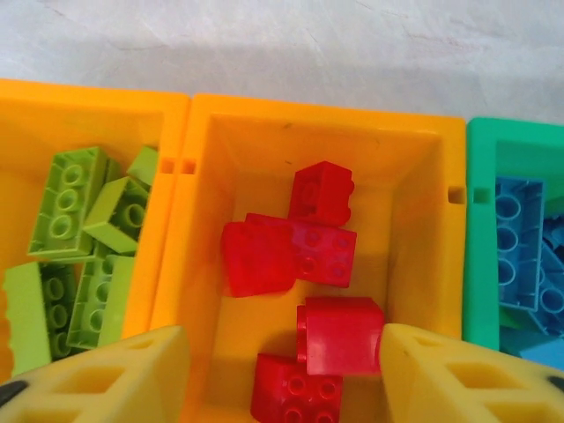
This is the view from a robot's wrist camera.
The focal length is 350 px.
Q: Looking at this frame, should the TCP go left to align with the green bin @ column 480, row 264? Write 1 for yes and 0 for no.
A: 0
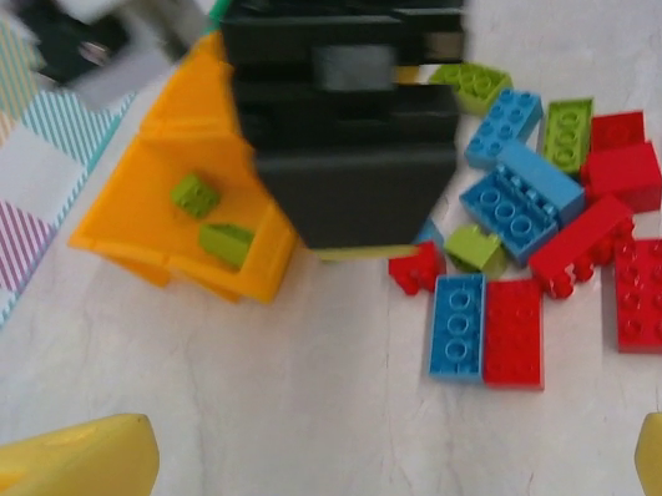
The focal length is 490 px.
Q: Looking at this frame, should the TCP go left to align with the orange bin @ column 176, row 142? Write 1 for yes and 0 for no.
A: 1
